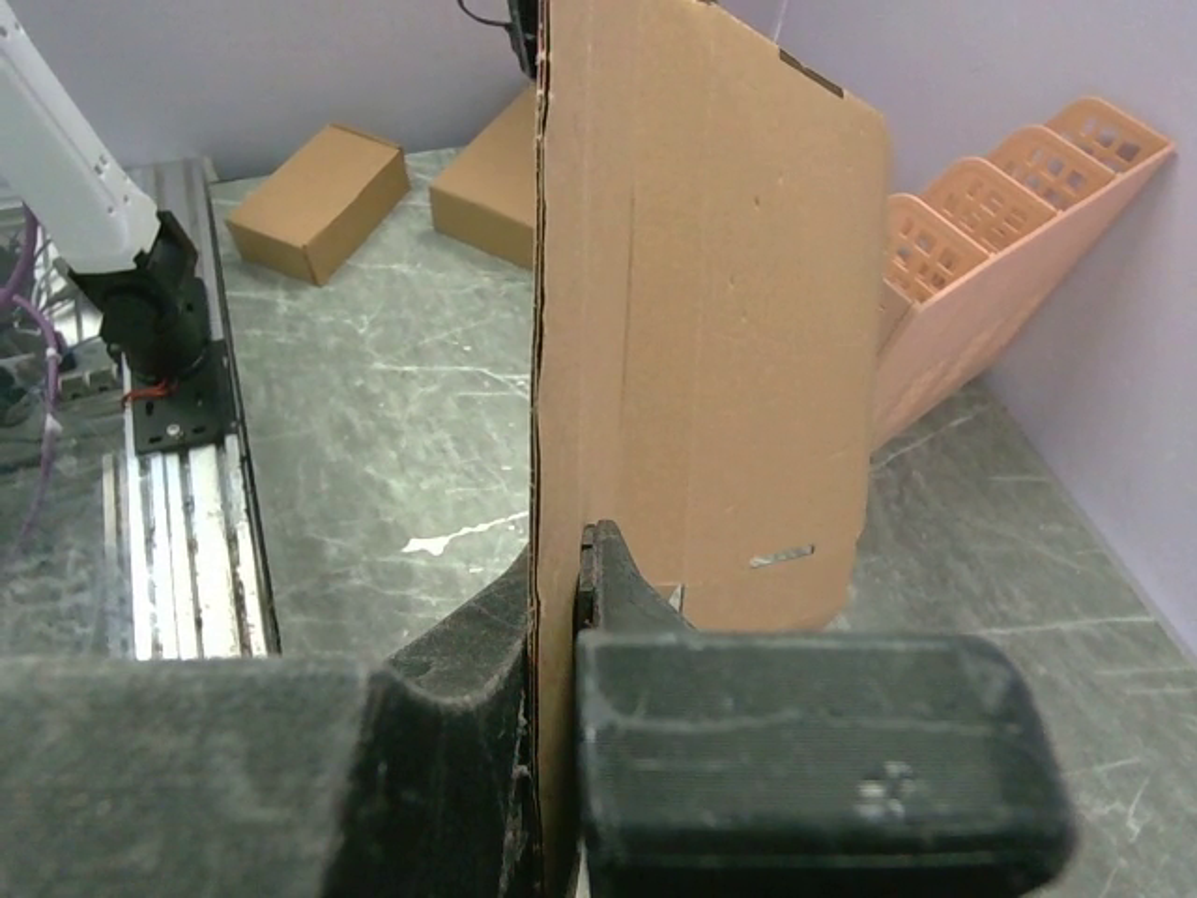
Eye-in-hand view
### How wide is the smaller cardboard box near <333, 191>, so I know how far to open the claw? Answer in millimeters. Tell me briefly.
The estimated width of the smaller cardboard box near <333, 191> is 111 millimetres.

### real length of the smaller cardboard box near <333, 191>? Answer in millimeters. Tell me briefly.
Lengthwise, the smaller cardboard box near <333, 191> comes in at around 192 millimetres.

